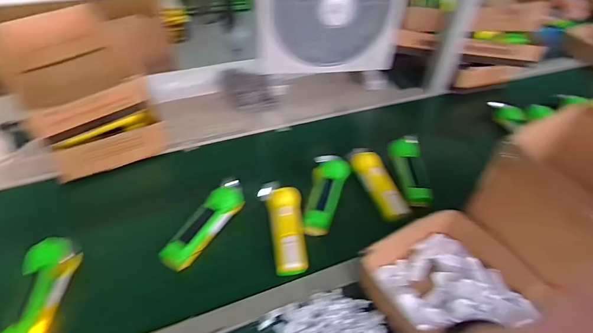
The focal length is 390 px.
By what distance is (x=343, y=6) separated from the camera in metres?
0.97

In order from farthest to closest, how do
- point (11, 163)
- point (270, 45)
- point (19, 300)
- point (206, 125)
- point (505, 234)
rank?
1. point (270, 45)
2. point (206, 125)
3. point (11, 163)
4. point (505, 234)
5. point (19, 300)

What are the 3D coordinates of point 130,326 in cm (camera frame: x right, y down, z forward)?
(-25.7, 24.7, 60.8)

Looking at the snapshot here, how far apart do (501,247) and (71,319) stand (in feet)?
2.29

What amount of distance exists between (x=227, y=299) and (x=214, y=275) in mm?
47

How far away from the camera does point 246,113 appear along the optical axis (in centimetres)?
103.7

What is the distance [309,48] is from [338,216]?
47.3 centimetres

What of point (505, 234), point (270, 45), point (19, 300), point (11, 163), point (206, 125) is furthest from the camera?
point (270, 45)

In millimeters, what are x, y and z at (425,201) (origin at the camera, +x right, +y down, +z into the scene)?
(265, 71, 807)

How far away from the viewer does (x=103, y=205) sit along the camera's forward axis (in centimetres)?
84.2

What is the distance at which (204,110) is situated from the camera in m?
0.99

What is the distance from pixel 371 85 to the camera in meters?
1.20

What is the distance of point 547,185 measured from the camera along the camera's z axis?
1.741 ft

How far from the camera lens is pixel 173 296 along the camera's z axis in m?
0.62

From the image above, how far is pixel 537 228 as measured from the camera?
0.58 metres

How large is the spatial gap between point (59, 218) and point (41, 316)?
276 mm

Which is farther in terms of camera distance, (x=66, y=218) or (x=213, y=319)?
(x=66, y=218)

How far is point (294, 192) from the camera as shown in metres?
0.77

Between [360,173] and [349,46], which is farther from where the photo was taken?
[349,46]

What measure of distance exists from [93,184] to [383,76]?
2.741 feet

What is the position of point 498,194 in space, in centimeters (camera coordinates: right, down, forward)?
(31.9, 4.4, 61.9)

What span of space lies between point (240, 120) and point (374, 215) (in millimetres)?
419

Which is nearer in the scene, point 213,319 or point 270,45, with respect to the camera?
point 213,319
